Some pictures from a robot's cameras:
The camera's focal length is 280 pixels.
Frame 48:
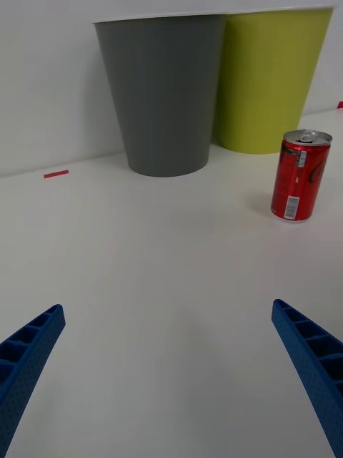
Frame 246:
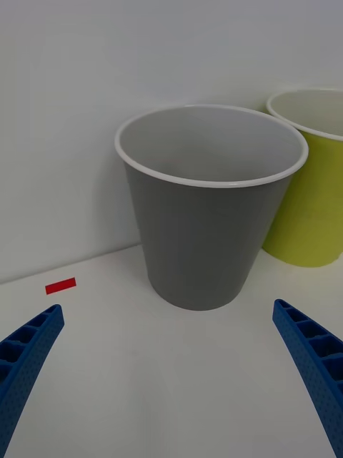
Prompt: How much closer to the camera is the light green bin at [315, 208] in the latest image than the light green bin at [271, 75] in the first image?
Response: 81 mm

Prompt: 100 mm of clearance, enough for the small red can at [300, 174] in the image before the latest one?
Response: yes

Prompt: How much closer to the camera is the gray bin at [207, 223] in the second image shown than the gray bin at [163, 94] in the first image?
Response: 130 mm

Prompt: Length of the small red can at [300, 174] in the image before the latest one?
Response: 110 mm

